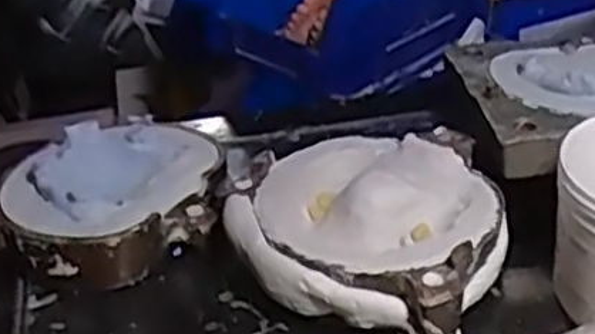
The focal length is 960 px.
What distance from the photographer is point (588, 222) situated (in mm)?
325

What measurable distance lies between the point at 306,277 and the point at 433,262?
0.152 ft

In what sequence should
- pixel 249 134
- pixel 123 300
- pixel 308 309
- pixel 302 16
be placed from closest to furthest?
pixel 308 309
pixel 123 300
pixel 249 134
pixel 302 16

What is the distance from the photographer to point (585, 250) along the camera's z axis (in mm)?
330

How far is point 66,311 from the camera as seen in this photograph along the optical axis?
0.39m

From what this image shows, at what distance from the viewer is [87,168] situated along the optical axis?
431mm

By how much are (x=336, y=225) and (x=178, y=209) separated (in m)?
0.07

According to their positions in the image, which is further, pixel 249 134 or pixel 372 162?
pixel 249 134

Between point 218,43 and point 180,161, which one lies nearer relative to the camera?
point 180,161

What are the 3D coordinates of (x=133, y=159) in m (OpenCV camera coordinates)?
(-0.073, -0.003, 0.437)

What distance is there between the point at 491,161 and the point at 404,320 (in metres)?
0.09

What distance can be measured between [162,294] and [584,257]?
17.2cm

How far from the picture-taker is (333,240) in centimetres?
37.3

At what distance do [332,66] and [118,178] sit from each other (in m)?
0.17

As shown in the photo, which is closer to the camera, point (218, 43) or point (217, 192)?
point (217, 192)

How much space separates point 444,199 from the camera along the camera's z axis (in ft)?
1.24

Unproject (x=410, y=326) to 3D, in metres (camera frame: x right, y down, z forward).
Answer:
(0.041, 0.058, 0.348)

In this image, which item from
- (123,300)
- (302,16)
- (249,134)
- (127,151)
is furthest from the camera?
(302,16)

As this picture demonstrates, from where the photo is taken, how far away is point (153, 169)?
43.0 centimetres

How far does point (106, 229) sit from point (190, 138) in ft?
0.25

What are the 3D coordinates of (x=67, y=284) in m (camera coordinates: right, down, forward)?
(-0.091, 0.047, 0.392)

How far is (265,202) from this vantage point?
1.267ft

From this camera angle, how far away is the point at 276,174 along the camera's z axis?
0.40m
